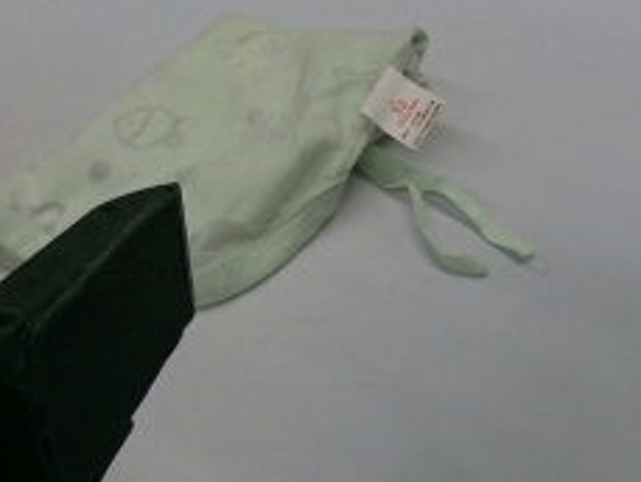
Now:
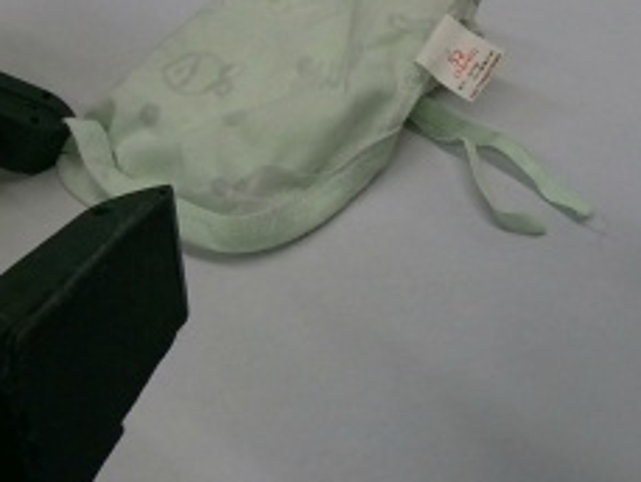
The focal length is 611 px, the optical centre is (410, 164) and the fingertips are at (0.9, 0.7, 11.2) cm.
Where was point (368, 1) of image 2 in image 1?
[316, 55]
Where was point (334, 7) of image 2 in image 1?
[285, 60]
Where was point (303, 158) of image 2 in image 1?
[253, 209]
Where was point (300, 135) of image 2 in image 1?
[250, 187]
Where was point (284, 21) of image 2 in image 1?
[236, 74]
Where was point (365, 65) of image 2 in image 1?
[312, 116]
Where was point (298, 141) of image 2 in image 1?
[247, 193]
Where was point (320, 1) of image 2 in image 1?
[272, 55]
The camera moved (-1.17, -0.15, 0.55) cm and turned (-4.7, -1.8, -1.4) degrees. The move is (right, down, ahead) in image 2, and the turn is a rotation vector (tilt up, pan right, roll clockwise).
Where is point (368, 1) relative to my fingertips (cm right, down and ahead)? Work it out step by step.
In image 1: (316, 55)
Lens distortion: small
Corrected for the turn = (316, 55) rotated by (4.7, 1.8, 1.4) degrees = (337, 1)
Disparity in x = 337 - 368 = -31 px
Pixels from centre = 337 - 410 = -73 px
Depth = (focal length * move right - pixels from centre * move ahead) / disparity = (611 * (-1.17) - (-73) * 0.55) / (-31) = (-714.87 - (-40.15)) / (-31) = -674.72 / (-31) = 21.8 cm
Right of the camera = (x - centre x) * depth / focal length = (368 - 410) * 21.8 / 611 = -1.5 cm
Down from the camera = (y - centre y) * depth / focal length = (1 - 164) * 21.8 / 611 = -5.8 cm
Offset = (right, down, depth) - fingertips = (-1.5, -5.8, 21.8) - (0.9, 0.7, 11.2) = (-2.4, -6.5, 10.6) cm
Between the fingers? no
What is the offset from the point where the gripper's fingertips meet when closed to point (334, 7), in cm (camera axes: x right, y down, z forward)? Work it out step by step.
In image 1: (285, 60)
Lens distortion: small
Corrected for the turn = (285, 60) rotated by (4.7, 1.8, 1.4) degrees = (306, 6)
Disparity in x = 306 - 334 = -28 px
Pixels from centre = 306 - 410 = -104 px
Depth = (focal length * move right - pixels from centre * move ahead) / disparity = (611 * (-1.17) - (-104) * 0.55) / (-28) = (-714.87 - (-57.2)) / (-28) = -657.67 / (-28) = 23.5 cm
Right of the camera = (x - centre x) * depth / focal length = (334 - 410) * 23.5 / 611 = -2.9 cm
Down from the camera = (y - centre y) * depth / focal length = (7 - 164) * 23.5 / 611 = -6.0 cm
Offset = (right, down, depth) - fingertips = (-2.9, -6.0, 23.5) - (0.9, 0.7, 11.2) = (-3.8, -6.7, 12.3) cm
Between the fingers? no
